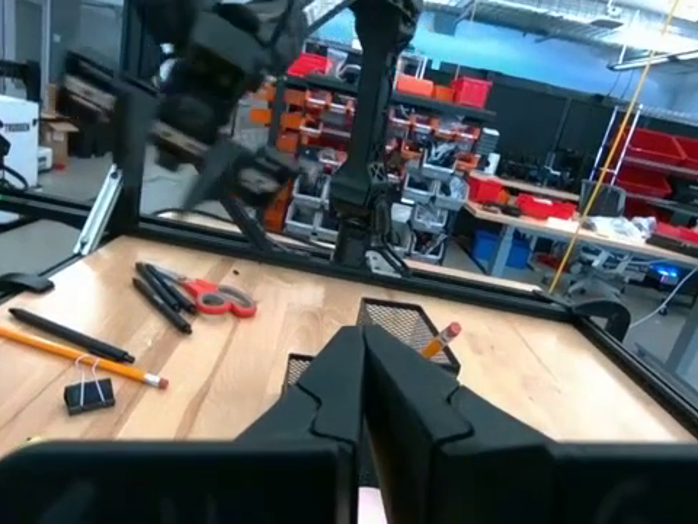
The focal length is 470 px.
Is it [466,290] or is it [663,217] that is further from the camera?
[663,217]

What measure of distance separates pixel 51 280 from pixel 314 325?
30.2 centimetres

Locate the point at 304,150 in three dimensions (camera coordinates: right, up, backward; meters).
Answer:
(-0.208, 0.510, -2.156)

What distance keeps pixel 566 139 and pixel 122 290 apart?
3936 millimetres

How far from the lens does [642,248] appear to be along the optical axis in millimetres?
2185

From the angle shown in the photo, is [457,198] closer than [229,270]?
No

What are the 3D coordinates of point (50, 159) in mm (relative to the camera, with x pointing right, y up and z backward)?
(-2176, 746, -3254)

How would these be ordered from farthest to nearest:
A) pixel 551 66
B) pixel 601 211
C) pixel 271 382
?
pixel 551 66 > pixel 601 211 > pixel 271 382

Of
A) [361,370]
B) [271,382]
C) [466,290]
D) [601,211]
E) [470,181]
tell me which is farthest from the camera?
[601,211]

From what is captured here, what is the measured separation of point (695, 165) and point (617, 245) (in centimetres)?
223.3

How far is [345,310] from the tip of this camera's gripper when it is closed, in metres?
0.497

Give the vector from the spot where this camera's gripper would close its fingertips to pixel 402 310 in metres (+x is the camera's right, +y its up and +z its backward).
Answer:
(0.038, -0.019, -0.262)

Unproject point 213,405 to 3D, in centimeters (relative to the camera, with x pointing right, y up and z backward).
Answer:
(-10.9, -11.5, -37.0)

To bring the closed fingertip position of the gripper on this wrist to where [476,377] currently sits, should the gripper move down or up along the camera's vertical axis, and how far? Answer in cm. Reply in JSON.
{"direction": "down", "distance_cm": 10.5}

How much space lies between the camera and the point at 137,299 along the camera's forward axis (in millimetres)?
507

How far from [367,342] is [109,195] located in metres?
0.639

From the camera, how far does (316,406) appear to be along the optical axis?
0.218ft

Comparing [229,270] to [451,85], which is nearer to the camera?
[229,270]

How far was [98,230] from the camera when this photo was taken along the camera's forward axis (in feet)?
1.993

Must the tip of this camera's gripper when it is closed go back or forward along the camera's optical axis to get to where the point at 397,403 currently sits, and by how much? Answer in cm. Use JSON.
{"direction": "back", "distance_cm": 3.7}

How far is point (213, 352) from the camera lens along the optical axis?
441mm

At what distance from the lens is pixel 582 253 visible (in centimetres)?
343.0

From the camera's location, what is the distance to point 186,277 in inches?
22.83

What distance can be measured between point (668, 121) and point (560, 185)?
127.6cm

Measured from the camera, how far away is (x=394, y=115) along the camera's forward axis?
2038 millimetres

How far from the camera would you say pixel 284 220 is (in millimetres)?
2217

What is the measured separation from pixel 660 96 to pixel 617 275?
1752 mm
